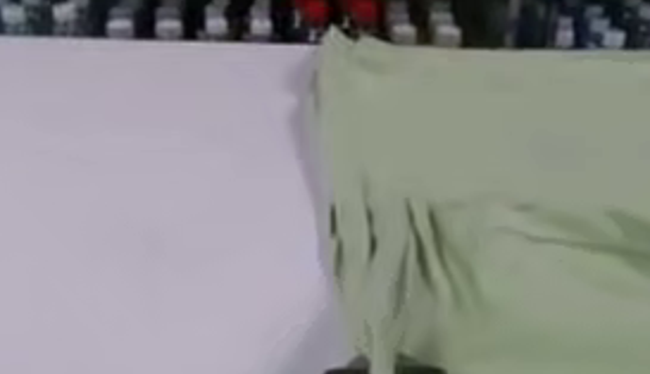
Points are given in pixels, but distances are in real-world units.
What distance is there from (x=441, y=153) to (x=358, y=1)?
892mm

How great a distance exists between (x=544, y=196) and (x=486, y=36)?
0.886 meters

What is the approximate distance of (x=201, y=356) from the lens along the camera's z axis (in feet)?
0.840

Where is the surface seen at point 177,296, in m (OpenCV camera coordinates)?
(-0.052, 0.039, 0.279)

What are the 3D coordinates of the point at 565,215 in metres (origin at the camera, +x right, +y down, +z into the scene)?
(0.101, 0.012, 0.329)

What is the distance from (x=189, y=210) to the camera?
32.6 cm

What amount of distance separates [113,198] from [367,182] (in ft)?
0.355

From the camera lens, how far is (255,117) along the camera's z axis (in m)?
0.396

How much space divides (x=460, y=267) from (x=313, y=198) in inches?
2.91

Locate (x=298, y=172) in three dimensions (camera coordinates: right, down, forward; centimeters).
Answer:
(-1.2, -0.6, 35.4)

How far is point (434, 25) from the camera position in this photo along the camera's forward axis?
1.264 m

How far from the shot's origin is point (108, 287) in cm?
28.2

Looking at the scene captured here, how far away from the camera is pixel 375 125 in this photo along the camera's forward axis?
0.387m

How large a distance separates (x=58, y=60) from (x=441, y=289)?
26.8 cm

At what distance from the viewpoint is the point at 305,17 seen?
47.58 inches

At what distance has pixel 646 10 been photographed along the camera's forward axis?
4.232ft

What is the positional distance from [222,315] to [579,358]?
4.88 inches

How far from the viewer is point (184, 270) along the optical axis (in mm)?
293
